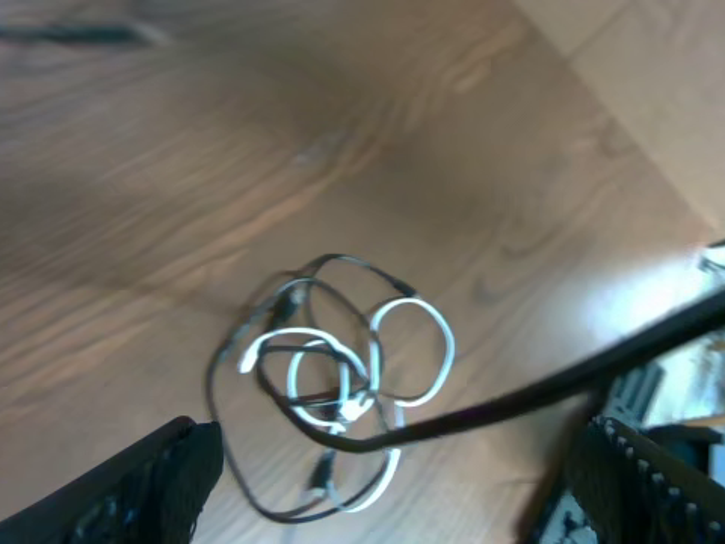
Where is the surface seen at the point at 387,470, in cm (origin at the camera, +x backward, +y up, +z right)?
(-43.7, -17.7, 2.3)

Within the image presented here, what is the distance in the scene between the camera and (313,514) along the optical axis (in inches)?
15.83

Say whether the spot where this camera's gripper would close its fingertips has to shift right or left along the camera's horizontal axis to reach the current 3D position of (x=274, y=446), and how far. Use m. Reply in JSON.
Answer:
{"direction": "left", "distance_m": 0.078}

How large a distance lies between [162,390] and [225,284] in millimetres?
102

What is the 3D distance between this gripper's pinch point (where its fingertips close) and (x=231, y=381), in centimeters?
34.5

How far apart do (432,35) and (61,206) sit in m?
0.51

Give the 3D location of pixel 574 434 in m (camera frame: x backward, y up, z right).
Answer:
(-0.532, -0.182, 0.238)

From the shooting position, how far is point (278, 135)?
0.52 meters

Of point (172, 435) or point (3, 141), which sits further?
point (3, 141)

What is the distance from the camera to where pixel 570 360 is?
565 millimetres

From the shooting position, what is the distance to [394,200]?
0.55m

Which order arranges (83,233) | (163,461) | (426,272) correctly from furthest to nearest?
1. (426,272)
2. (83,233)
3. (163,461)

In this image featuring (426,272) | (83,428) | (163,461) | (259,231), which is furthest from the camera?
(426,272)

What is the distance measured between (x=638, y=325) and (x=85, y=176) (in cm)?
65.6

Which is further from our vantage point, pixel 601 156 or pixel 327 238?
pixel 601 156

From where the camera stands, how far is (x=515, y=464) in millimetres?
489

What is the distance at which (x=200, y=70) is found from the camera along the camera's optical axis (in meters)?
0.51

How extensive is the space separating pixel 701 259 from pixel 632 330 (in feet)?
0.79

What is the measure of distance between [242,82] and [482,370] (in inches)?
15.61

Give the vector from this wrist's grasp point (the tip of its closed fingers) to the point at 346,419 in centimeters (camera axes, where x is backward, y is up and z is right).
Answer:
(-34.5, -9.7, -1.9)

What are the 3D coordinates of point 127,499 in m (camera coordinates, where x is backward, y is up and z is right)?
(-0.073, -0.033, -0.034)

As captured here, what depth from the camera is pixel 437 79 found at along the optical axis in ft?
2.12

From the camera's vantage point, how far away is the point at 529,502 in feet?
1.57

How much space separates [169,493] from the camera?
8.5cm

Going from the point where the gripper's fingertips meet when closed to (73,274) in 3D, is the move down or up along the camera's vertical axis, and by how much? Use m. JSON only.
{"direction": "up", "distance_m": 0.032}

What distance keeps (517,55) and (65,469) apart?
2.479 ft
